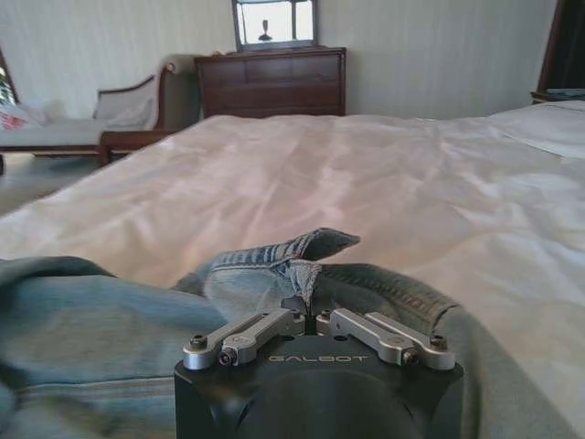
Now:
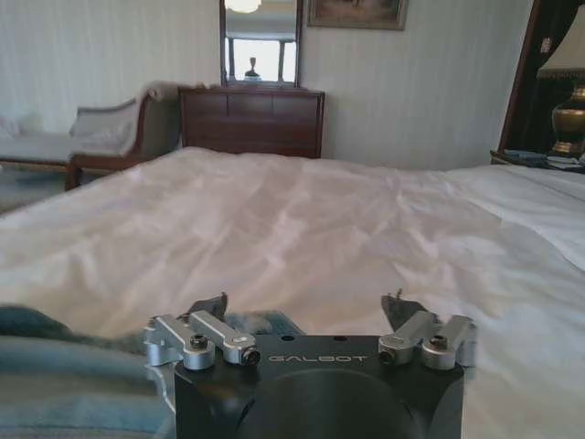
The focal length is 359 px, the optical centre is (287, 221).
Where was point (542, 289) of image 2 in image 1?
out of view
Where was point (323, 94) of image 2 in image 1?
[344, 50]
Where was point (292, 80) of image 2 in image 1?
[308, 38]
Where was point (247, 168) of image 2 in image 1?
[279, 129]
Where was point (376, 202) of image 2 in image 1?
[419, 151]
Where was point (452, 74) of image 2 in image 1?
[482, 13]
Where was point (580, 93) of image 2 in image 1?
out of view
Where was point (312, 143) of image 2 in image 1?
[336, 100]
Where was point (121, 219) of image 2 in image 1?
[164, 186]
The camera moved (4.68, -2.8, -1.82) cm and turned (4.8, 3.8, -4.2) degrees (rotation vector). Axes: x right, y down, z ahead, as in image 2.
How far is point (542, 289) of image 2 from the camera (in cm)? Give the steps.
In image 1: out of view, so can't triangulate
Depth by eye ≈ 49.8 cm
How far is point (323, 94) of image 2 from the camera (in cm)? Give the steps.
In image 1: (344, 50)
Lens distortion: small
Without the rotation = (344, 50) rotated by (-4.8, -3.8, 4.2) degrees = (329, 90)
Parallax in x = 329 - 323 = 6 px, too small to triangulate
Depth by eye ≈ 273.8 cm
